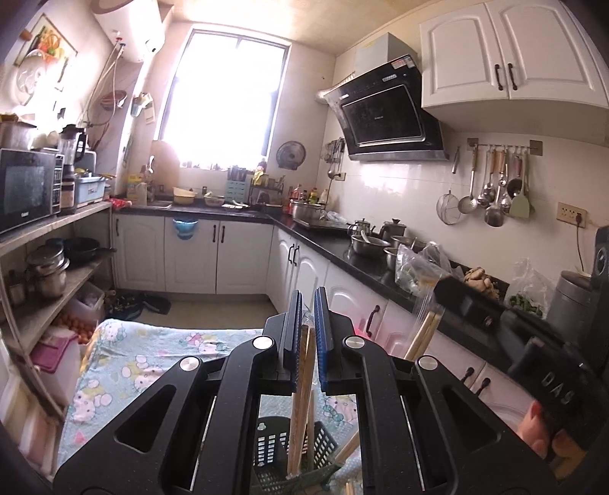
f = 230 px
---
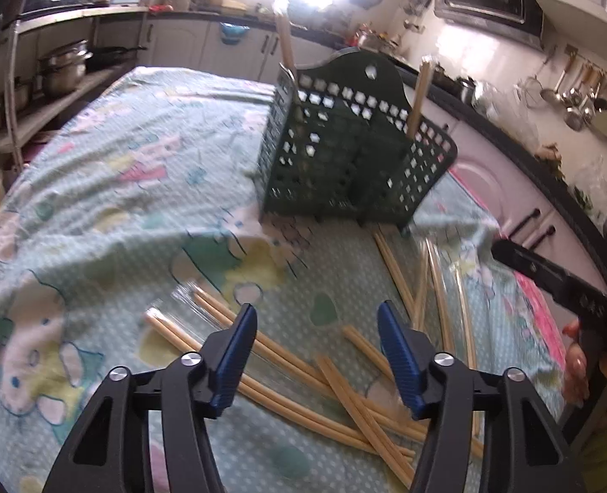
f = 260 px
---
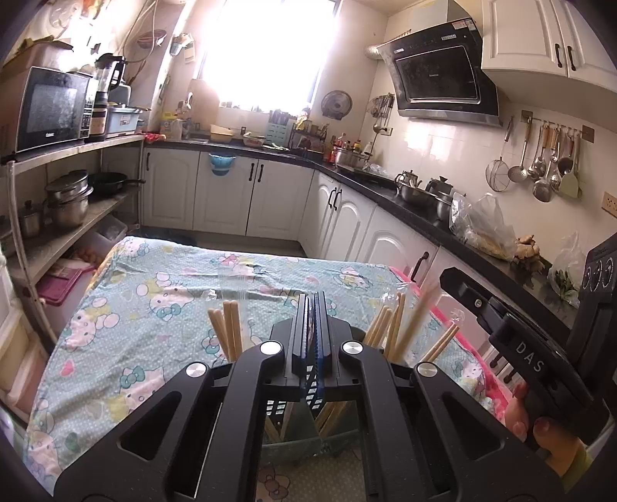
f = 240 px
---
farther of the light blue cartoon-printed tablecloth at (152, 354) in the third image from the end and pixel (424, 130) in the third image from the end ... Pixel (424, 130) in the third image from the end
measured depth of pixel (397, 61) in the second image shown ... 1.04 meters
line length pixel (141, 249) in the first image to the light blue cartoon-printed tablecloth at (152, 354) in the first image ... 1.28 meters
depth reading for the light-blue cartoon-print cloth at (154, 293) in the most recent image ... 0.36 meters
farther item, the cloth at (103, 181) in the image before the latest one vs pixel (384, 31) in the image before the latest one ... Pixel (384, 31) in the image before the latest one
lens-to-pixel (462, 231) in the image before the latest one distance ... 0.33 meters
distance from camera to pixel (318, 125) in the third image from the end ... 2.26 meters
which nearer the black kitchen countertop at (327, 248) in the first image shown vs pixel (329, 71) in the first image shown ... The black kitchen countertop at (327, 248) in the first image shown
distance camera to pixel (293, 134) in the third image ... 1.97 meters
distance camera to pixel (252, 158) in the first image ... 2.18 meters
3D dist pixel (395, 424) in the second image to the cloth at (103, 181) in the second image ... 0.31 meters
